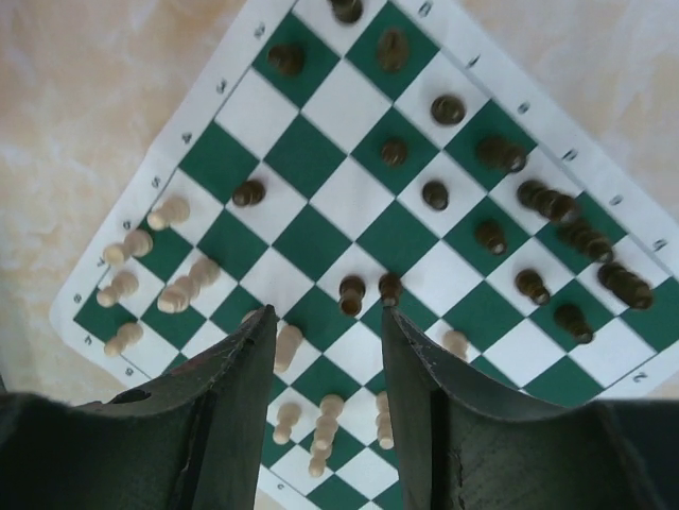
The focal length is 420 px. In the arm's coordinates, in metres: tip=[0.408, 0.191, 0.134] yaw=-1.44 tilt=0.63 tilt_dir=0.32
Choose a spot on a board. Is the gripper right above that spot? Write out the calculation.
Board: at (337, 215)
Where the gripper would land: (355, 244)
Gap right in the picture ≈ -0.011 m
Gap up in the picture ≈ 0.019 m
Picture right, in the arm's axes = (cos(yaw), sin(yaw)) = (cos(-1.44), sin(-1.44)) = (0.130, -0.991)
Picture up, in the arm's axes = (-sin(yaw), cos(yaw)) = (0.991, 0.130)
Move = gap right × picture right + gap up × picture up = -0.011 × (0.130, -0.991) + 0.019 × (0.991, 0.130) = (0.017, 0.013) m
Goal = tip + move = (0.408, 0.191) + (0.017, 0.013) = (0.425, 0.204) m
Distance to move = √(0.017² + 0.013²) = 0.021 m
Lined up (within 0.02 m)? 0.021 ≥ 0.02, so no
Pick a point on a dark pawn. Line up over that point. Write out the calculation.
Dark pawn: at (499, 153)
Where the gripper would land: (355, 244)
Gap right in the picture ≈ 0.071 m
Gap up in the picture ≈ 0.056 m
Picture right, in the arm's axes = (cos(yaw), sin(yaw)) = (cos(-1.44), sin(-1.44)) = (0.130, -0.991)
Picture up, in the arm's axes = (-sin(yaw), cos(yaw)) = (0.991, 0.130)
Move = gap right × picture right + gap up × picture up = 0.071 × (0.130, -0.991) + 0.056 × (0.991, 0.130) = (0.065, -0.063) m
Goal = tip + move = (0.408, 0.191) + (0.065, -0.063) = (0.473, 0.128) m
Distance to move = √(0.065² + (-0.063)²) = 0.091 m
Already lined up (within 0.02 m)? 0.091 ≥ 0.02, so no
